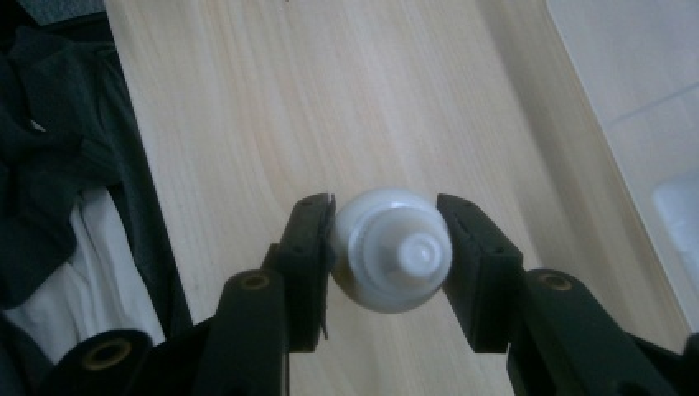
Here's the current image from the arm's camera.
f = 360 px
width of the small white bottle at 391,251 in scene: 2.8 cm
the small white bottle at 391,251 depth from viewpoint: 7.8 cm
